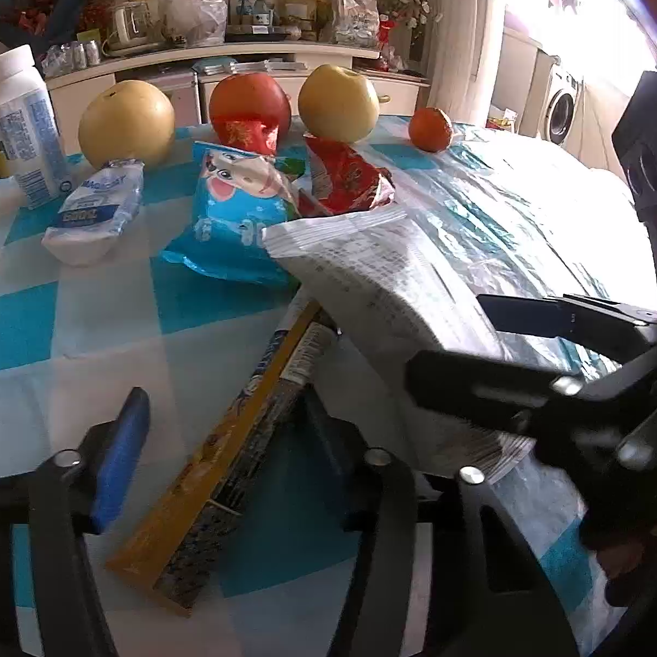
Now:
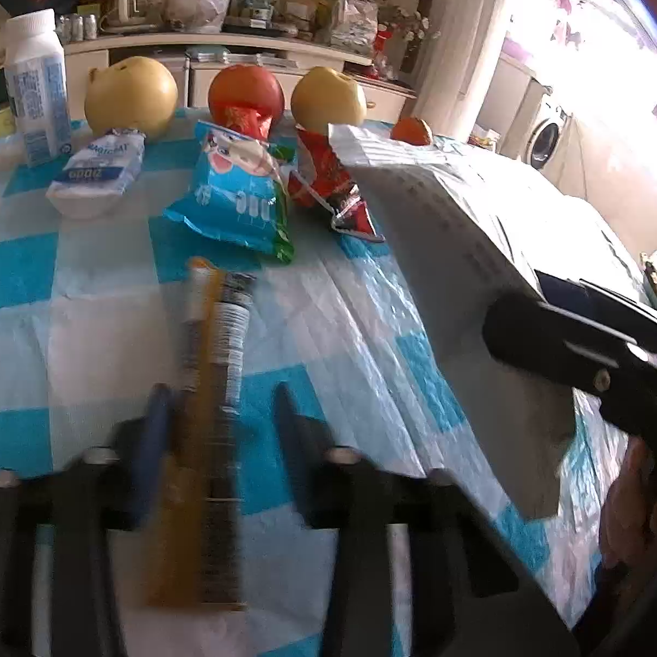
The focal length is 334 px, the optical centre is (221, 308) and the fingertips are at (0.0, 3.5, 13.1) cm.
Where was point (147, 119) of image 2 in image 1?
[144, 147]
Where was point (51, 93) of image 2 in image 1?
[40, 131]
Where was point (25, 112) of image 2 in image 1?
[17, 155]
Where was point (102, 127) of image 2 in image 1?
[99, 160]
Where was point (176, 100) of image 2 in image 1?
[173, 121]
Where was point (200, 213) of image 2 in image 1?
[202, 251]
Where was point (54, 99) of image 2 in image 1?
[43, 137]
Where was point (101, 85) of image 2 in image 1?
[93, 116]
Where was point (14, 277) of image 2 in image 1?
[15, 334]
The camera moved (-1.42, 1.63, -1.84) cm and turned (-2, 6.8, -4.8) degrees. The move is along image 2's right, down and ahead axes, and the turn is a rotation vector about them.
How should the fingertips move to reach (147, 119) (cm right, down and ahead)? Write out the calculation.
Match in image 1: (144, 147)
Lens distortion: too large to triangulate
Estimated depth ≈ 23.4 cm
Right of the camera ≈ -6.0 cm
Down from the camera ≈ -15.2 cm
Offset = (right, down, depth) − fingertips = (-6.0, -15.2, 23.4) − (0.0, 3.5, 13.1) = (-6.0, -18.7, 10.3) cm
Is that point where the fingertips would close? no
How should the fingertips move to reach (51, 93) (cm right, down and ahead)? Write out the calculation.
Match in image 1: (40, 131)
Lens distortion: too large to triangulate
Estimated depth ≈ 19.5 cm
Right of the camera ≈ -13.3 cm
Down from the camera ≈ -16.8 cm
Offset = (right, down, depth) − fingertips = (-13.3, -16.8, 19.5) − (0.0, 3.5, 13.1) = (-13.3, -20.3, 6.4) cm
Is that point where the fingertips would close? no
